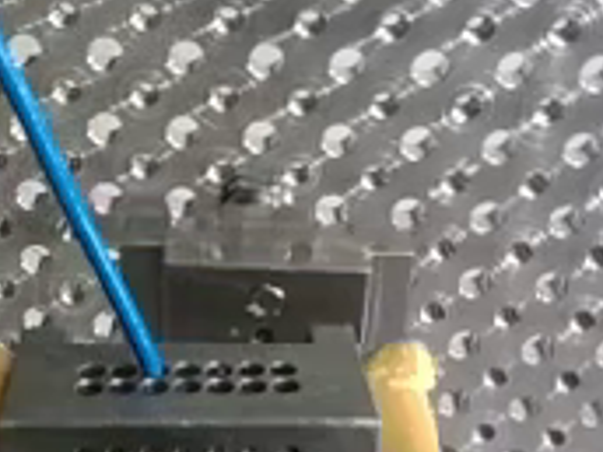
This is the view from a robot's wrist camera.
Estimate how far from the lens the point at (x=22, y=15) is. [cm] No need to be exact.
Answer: Its depth is about 25 centimeters.
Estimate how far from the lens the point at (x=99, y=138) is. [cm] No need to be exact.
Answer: Its depth is about 27 centimeters.
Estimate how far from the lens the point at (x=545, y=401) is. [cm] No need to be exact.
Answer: Its depth is about 31 centimeters.
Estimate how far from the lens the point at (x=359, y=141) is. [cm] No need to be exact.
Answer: Its depth is about 27 centimeters.
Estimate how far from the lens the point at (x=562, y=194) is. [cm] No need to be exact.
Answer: Its depth is about 28 centimeters.
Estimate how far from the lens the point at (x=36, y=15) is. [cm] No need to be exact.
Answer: Its depth is about 25 centimeters.
